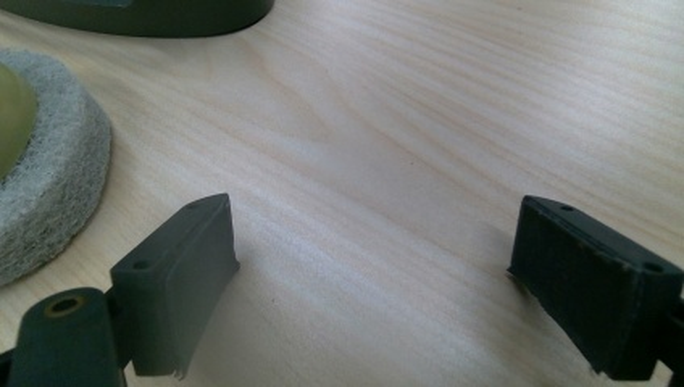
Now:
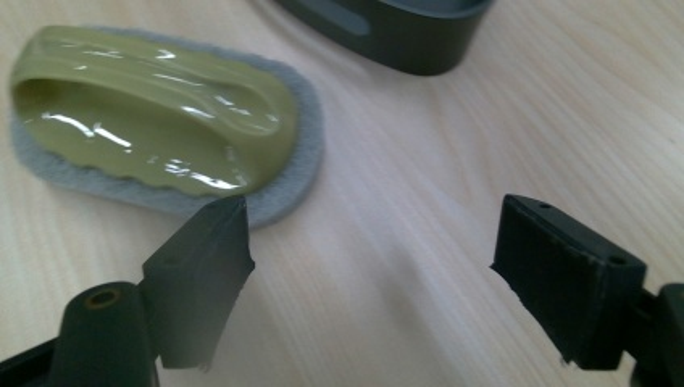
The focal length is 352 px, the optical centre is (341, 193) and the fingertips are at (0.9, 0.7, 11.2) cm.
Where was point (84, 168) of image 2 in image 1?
out of view
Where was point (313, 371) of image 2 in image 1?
out of view
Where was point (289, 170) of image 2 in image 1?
[26, 163]
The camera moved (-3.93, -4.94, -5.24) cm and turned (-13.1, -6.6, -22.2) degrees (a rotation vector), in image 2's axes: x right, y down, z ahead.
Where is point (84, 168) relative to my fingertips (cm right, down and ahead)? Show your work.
In image 1: out of view, so can't triangulate
Estimated depth ≈ 14.4 cm
Right of the camera = (x - centre x) · depth / focal length = (84 - 341) · 14.4 / 352 = -10.5 cm
Down from the camera = (y - centre y) · depth / focal length = (168 - 193) · 14.4 / 352 = -1.0 cm
Offset = (right, down, depth) - fingertips = (-10.5, -1.0, 14.4) - (0.9, 0.7, 11.2) = (-11.4, -1.7, 3.2) cm
Between the fingers? no
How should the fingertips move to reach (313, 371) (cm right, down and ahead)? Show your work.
In image 1: out of view, so can't triangulate
Estimated depth ≈ 14.6 cm
Right of the camera = (x - centre x) · depth / focal length = (313 - 341) · 14.6 / 352 = -1.2 cm
Down from the camera = (y - centre y) · depth / focal length = (371 - 193) · 14.6 / 352 = 7.4 cm
Offset = (right, down, depth) - fingertips = (-1.2, 7.4, 14.6) - (0.9, 0.7, 11.2) = (-2.1, 6.7, 3.4) cm
Between the fingers? no
